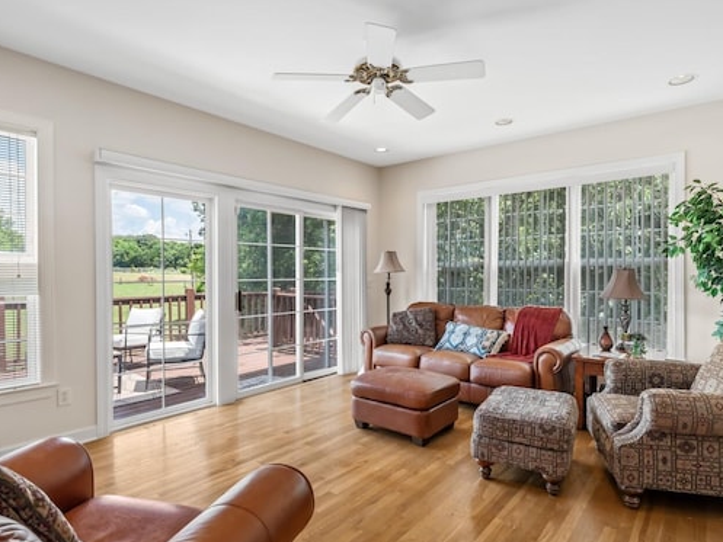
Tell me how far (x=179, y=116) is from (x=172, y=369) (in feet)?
7.18

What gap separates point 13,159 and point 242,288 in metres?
1.94

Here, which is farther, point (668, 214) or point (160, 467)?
point (668, 214)

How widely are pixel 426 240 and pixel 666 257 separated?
8.39ft

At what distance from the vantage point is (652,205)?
381 cm

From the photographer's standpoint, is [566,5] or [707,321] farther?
[707,321]

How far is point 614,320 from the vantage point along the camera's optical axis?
13.1 ft

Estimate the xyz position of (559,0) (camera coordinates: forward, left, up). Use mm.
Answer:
(2232, -1042, 1418)

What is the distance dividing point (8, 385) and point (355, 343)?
132 inches

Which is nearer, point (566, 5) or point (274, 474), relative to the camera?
point (274, 474)

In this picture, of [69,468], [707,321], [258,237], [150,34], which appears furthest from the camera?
[258,237]

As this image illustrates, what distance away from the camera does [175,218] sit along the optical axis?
152 inches

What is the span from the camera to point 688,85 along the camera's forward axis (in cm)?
317

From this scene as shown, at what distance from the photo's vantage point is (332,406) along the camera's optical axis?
13.1 ft

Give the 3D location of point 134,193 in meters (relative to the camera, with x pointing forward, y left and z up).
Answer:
(3.61, 1.82, 0.62)

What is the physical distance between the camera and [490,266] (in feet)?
16.0

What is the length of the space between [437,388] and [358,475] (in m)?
0.84

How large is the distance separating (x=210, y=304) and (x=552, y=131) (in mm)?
3746

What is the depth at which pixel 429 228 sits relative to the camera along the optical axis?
17.7 ft

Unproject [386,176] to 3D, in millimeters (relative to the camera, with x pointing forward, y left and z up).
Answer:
(5778, -345, 1261)

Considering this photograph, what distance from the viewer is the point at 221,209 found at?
161 inches

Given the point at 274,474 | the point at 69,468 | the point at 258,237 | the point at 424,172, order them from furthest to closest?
the point at 424,172, the point at 258,237, the point at 69,468, the point at 274,474

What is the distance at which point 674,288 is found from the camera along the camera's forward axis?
11.8ft
